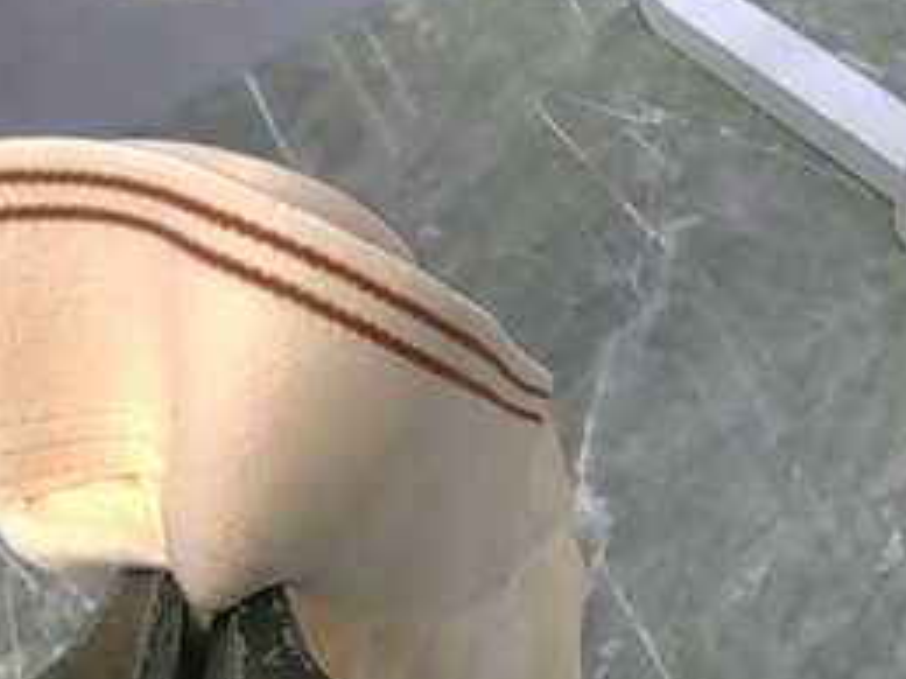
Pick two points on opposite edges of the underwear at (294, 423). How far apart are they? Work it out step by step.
True size ≈ 3.8 cm
Edges: (190, 603), (400, 243)
Size in the image = √((400 - 190)² + (603 - 243)²) = 417 px
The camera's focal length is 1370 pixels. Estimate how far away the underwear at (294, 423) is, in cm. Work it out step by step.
Distance from the camera = focal length × true size / size in the image = 1370 × 3.8 / 417 = 12.5 cm
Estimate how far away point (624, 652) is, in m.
0.451
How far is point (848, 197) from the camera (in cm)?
56.2
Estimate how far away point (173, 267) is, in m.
0.126
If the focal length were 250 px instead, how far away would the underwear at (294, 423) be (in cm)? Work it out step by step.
Distance from the camera = focal length × true size / size in the image = 250 × 3.8 / 417 = 2.3 cm
